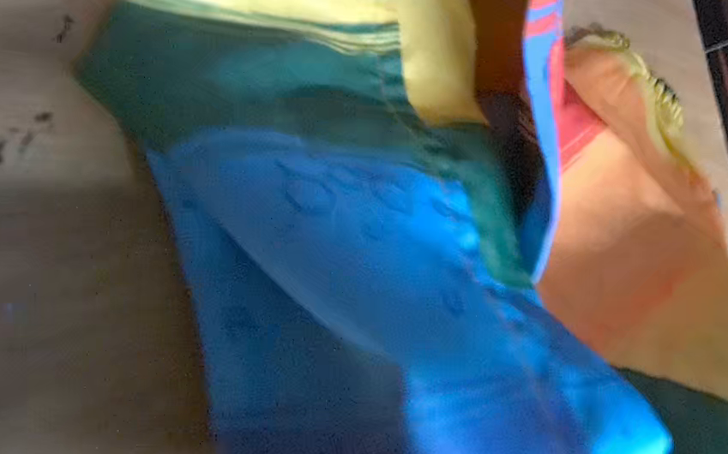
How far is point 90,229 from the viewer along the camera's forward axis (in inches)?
5.49

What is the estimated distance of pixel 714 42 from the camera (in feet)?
1.773

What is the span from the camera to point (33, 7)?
0.141 m

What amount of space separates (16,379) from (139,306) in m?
0.023

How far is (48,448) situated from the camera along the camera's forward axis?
0.129 metres

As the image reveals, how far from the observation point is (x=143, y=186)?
149mm

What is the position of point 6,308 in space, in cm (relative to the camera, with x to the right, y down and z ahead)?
(-6.3, 1.3, 12.8)

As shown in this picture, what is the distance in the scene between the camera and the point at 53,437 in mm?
130

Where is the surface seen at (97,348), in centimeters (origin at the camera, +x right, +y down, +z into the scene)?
(-5.1, 2.2, 13.6)

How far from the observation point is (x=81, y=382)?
13.4cm

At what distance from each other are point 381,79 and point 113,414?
0.084m

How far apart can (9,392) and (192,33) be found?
7.1cm

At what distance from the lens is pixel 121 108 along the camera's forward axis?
5.52 inches

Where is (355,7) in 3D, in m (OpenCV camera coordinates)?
(-0.001, -0.049, 0.135)

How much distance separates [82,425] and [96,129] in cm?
5.8

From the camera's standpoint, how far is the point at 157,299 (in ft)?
0.479
